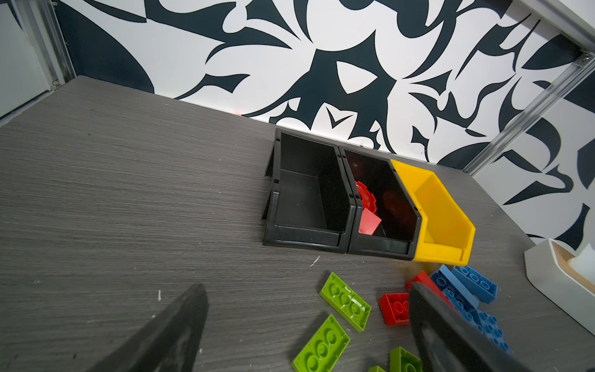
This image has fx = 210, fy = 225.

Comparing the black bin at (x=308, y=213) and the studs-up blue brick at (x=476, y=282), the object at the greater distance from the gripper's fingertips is the studs-up blue brick.
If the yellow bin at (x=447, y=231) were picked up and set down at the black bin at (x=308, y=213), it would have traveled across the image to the left.
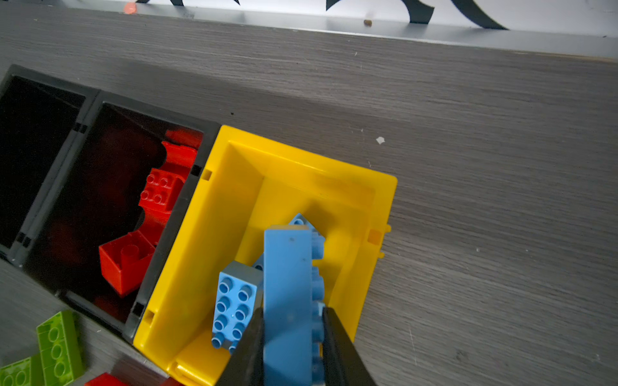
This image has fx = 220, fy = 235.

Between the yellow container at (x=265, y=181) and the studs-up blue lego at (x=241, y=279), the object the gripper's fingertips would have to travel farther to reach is the yellow container.
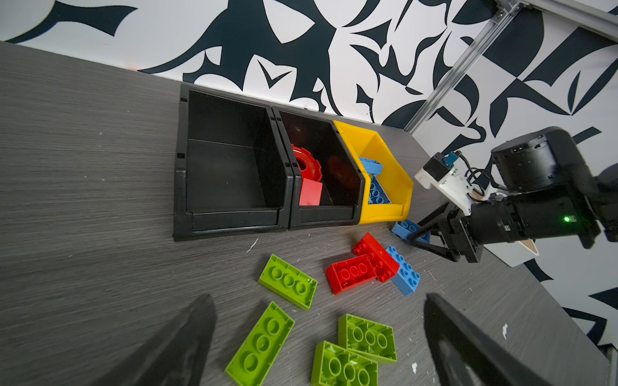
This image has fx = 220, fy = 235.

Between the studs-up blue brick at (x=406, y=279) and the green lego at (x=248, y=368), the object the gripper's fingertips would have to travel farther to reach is the studs-up blue brick.
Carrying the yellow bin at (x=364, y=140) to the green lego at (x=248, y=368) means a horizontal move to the left in the frame.
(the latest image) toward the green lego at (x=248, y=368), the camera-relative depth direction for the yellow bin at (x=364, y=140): closer
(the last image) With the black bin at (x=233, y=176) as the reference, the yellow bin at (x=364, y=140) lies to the right in the picture.
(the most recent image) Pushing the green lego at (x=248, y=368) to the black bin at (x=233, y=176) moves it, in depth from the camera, farther
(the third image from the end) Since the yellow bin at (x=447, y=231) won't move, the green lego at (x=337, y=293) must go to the right in the image to meet it.
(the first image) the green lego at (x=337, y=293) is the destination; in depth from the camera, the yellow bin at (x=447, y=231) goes closer
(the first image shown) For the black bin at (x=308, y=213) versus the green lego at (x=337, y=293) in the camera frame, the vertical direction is up.
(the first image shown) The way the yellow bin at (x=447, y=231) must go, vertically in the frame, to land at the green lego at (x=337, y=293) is down.
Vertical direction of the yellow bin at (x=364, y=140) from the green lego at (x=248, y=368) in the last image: up
